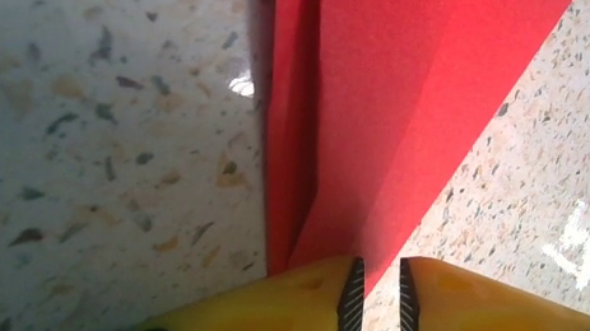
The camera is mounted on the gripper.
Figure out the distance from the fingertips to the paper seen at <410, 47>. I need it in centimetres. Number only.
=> 4.4
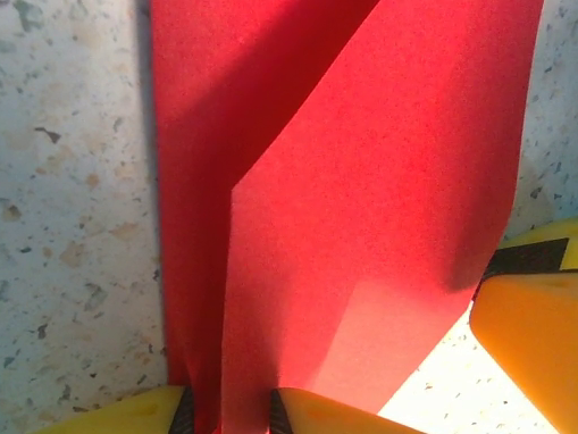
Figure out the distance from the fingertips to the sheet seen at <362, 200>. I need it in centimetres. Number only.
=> 5.1
